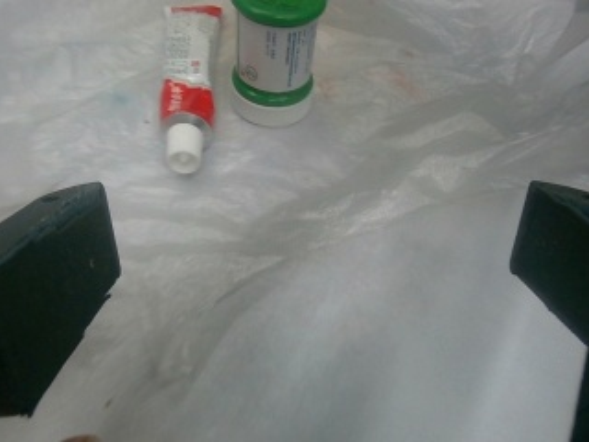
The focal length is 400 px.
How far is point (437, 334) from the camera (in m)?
0.144
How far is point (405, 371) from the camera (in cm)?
13.5
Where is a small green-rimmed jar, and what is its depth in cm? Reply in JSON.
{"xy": [277, 23], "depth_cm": 15.3}
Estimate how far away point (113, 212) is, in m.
0.157
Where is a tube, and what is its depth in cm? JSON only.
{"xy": [186, 109], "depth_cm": 16.9}
